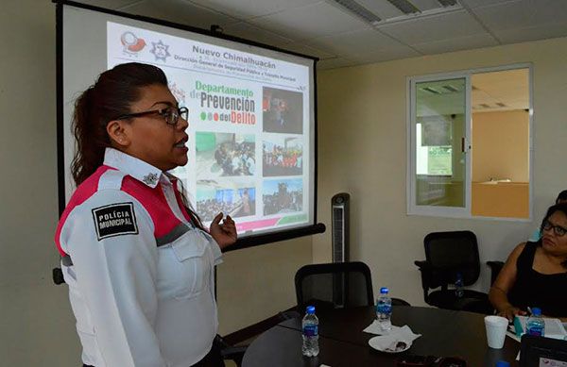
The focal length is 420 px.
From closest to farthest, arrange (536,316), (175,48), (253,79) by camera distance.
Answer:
(536,316), (175,48), (253,79)

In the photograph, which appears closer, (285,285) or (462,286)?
(462,286)

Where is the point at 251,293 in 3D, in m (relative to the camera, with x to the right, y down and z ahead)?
(-0.29, 1.02, 3.84)

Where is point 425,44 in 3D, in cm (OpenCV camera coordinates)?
(121, -118, 356)

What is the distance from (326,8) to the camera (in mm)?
2682

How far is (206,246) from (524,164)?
30.1 feet

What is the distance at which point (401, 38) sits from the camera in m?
3.36

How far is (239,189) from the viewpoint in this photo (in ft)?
9.64

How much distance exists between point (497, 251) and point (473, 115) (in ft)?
20.5

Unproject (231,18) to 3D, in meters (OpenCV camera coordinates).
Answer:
(-0.36, -1.13, 2.84)

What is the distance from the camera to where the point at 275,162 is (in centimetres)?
321

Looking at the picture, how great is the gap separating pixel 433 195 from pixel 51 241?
10.6 ft

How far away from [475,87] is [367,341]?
4.89 m

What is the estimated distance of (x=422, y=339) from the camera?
1743 mm

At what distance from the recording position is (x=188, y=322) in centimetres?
108

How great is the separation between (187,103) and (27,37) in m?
0.91

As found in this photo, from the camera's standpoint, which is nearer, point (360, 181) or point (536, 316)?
point (536, 316)

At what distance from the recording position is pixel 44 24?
2.34 metres

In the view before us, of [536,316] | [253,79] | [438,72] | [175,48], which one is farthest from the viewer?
[438,72]

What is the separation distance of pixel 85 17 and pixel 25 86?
52 cm

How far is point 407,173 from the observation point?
4.09 m

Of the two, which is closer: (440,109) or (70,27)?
(70,27)

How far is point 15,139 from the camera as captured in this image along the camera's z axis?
88.6 inches
